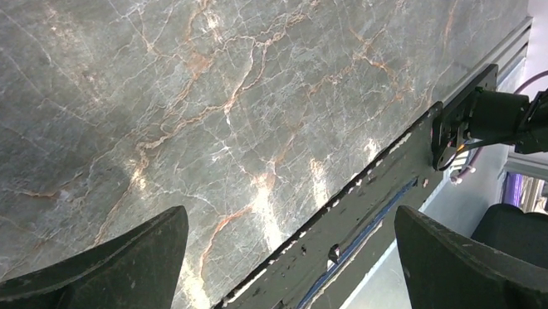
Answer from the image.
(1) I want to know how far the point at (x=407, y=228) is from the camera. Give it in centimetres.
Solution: About 12.9cm from the camera.
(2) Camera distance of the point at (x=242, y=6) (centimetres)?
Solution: Somewhere near 17.8cm.
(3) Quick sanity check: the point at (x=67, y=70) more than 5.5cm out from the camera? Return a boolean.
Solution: true
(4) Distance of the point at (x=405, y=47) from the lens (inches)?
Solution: 12.0in from the camera.
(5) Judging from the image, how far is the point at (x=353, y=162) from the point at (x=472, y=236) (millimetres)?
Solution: That's roughly 524mm.
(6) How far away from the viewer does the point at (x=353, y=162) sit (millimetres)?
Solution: The point at (x=353, y=162) sits about 289mm away.
